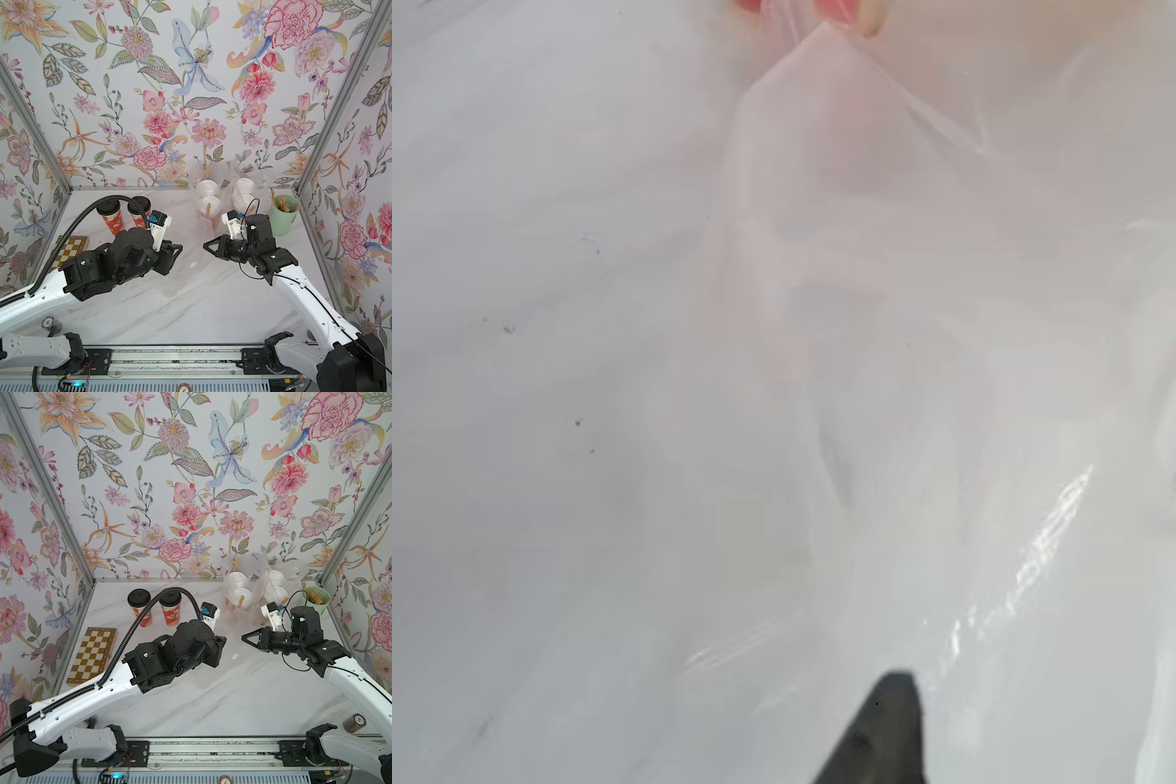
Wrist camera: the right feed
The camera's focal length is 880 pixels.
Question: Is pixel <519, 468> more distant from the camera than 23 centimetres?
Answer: yes

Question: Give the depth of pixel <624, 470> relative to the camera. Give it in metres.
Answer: Looks like 0.421 metres.

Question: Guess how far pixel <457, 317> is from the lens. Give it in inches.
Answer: Around 17.7 inches.

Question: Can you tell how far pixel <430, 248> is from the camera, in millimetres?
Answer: 463 millimetres.

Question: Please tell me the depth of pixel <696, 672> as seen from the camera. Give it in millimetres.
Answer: The depth is 392 millimetres.

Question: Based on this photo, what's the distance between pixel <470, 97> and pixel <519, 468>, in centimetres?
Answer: Straight line: 18.2 centimetres.

